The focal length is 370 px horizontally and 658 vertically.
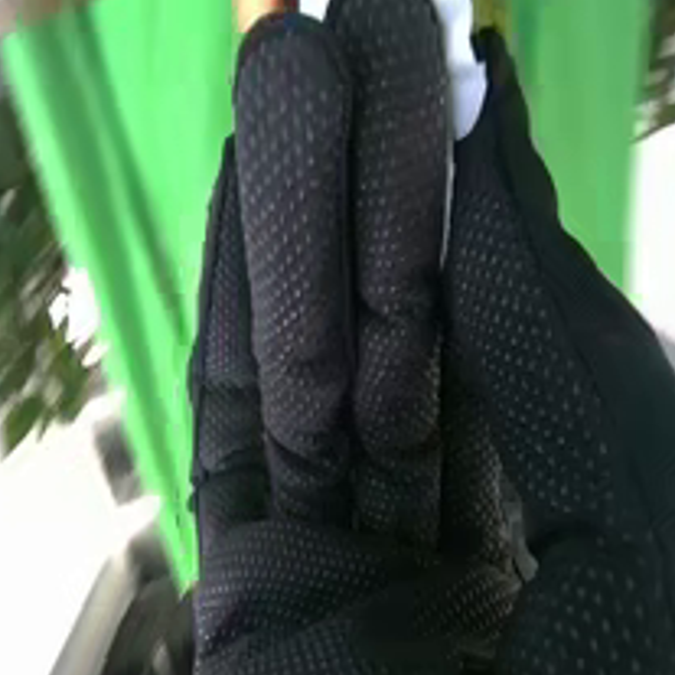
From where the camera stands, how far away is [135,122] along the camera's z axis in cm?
116.9

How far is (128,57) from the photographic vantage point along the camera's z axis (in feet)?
3.727

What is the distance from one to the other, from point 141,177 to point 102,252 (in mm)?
190

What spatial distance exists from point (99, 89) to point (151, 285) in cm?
36.6

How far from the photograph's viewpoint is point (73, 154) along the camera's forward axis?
1147 mm

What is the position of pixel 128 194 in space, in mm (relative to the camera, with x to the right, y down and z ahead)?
(-679, -262, 1197)

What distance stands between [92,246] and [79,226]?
4.8cm

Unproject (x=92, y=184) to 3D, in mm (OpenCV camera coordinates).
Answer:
(-778, -274, 1170)

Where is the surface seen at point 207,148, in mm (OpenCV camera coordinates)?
(-430, -350, 1216)

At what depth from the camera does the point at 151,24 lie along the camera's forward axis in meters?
1.128

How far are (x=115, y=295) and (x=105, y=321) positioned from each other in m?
0.063

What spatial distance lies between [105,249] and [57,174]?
18.0 cm

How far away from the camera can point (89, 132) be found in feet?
3.770

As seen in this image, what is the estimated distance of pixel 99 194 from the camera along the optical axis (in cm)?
117.7

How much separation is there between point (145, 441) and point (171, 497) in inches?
6.16

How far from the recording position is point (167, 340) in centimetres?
129.4

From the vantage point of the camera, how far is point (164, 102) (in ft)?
3.844

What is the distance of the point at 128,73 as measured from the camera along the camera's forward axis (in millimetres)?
1144
